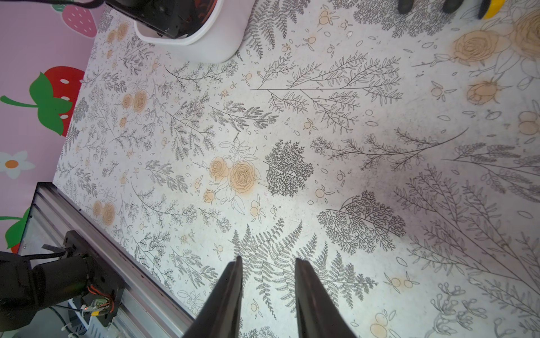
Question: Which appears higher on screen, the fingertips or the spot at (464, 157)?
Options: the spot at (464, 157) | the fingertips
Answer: the spot at (464, 157)

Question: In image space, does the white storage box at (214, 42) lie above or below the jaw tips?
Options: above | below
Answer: above

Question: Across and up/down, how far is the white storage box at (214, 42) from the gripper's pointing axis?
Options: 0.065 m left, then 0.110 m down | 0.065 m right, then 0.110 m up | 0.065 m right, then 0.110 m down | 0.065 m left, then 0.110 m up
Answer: 0.065 m left, then 0.110 m up

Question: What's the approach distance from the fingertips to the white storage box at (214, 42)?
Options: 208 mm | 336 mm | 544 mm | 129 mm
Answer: 208 mm

